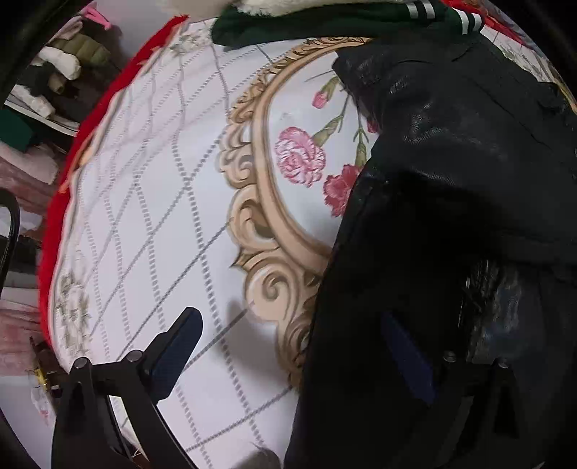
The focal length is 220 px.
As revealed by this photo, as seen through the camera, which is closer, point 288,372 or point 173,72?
point 288,372

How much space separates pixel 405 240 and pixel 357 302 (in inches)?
1.51

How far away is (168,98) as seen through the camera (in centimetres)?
19.6

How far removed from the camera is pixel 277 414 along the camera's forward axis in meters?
0.105

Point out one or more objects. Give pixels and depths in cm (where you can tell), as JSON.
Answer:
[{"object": "white floral bedsheet", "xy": [151, 201], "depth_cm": 16.3}, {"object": "black leather jacket", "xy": [450, 173]}]

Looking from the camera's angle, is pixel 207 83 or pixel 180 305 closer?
pixel 180 305

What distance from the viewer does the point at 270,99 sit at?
0.481 feet

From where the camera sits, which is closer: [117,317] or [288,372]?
[288,372]

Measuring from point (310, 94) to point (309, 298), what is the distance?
141 millimetres

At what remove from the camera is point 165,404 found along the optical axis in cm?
12.8

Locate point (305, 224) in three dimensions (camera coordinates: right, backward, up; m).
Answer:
(0.009, -0.122, 0.010)

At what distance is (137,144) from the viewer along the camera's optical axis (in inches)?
7.57

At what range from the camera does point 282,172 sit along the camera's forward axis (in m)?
0.130

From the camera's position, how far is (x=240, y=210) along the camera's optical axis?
0.441 ft

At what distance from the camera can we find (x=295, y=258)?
120 mm

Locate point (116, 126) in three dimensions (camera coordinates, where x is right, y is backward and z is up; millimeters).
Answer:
(-269, -228, 182)

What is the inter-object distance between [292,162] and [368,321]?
10.0 centimetres

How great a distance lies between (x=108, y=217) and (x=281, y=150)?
20.2 centimetres
